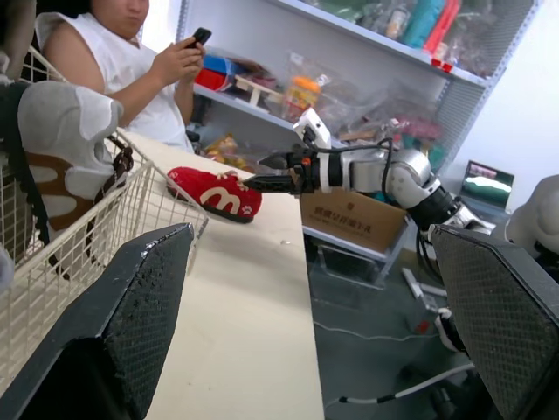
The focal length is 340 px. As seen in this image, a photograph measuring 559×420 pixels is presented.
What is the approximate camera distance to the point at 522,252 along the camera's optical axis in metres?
0.074

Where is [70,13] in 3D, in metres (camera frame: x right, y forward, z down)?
(-0.618, 0.998, -0.573)

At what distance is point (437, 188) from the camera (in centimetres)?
45.0

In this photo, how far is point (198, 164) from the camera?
2.330ft

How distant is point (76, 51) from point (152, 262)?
42.40 inches

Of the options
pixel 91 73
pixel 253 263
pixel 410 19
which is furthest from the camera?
pixel 410 19

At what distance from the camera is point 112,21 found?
3.368 feet

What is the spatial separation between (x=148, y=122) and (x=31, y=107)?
2.956 ft

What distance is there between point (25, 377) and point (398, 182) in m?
0.446

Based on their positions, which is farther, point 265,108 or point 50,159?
point 265,108

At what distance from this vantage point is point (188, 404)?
287 millimetres

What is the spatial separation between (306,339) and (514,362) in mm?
356

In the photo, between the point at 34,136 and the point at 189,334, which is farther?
the point at 189,334

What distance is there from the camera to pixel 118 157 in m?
0.254

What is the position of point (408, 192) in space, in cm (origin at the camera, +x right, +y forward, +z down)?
(16.6, 45.0, -2.3)

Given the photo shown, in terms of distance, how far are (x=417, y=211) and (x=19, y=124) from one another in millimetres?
429

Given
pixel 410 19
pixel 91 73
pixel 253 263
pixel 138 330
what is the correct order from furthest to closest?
pixel 410 19, pixel 91 73, pixel 253 263, pixel 138 330

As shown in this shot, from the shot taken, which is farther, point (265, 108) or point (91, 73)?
point (265, 108)

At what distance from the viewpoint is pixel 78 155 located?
0.222 metres

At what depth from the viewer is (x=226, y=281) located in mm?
438

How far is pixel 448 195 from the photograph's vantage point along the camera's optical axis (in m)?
0.454

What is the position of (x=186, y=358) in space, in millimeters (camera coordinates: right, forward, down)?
(-89, 324, 141)

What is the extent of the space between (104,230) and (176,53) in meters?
0.869
